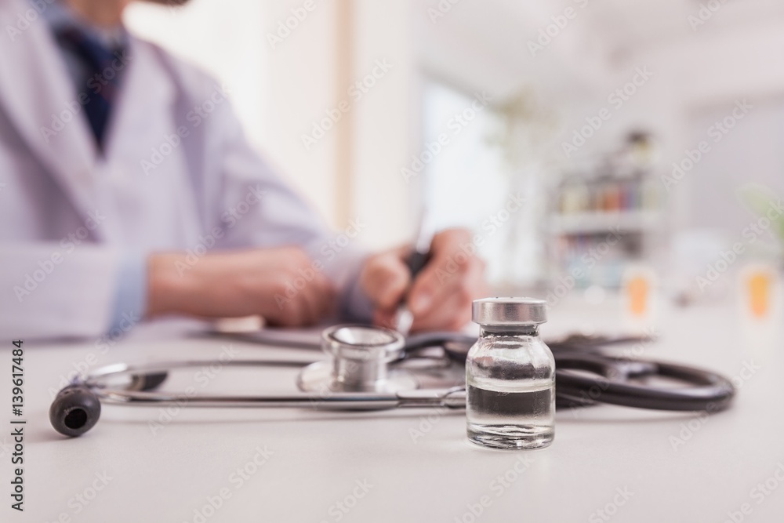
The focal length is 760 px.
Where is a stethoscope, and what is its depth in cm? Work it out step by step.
Pixel: (397, 376)
Edges: (54, 400), (722, 376)
Apparent span = sqrt((722 - 54)^2 + (400 - 376)^2) = 668 px
Real span: about 31.1 cm
Distance = focal length * real span / apparent span = 760 * 31.1 / 668 = 35.4 cm
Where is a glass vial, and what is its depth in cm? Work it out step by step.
Pixel: (509, 376)
Edges: (508, 298), (511, 448)
Apparent span = sqrt((511 - 508)^2 + (448 - 298)^2) = 150 px
Real span: about 5.9 cm
Distance = focal length * real span / apparent span = 760 * 5.9 / 150 = 29.9 cm
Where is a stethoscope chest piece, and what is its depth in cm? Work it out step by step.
Pixel: (357, 362)
Edges: (303, 368), (403, 356)
Apparent span = sqrt((403 - 303)^2 + (368 - 356)^2) = 101 px
Real span: about 4.7 cm
Distance = focal length * real span / apparent span = 760 * 4.7 / 101 = 35.4 cm
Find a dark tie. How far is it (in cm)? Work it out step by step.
Pixel: (95, 80)
Edges: (82, 31), (101, 150)
Apparent span = sqrt((101 - 82)^2 + (150 - 31)^2) = 121 px
Real span: about 12.4 cm
Distance = focal length * real span / apparent span = 760 * 12.4 / 121 = 77.9 cm
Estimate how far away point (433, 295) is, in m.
0.557
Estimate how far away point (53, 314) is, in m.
0.530
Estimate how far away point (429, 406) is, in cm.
33.9
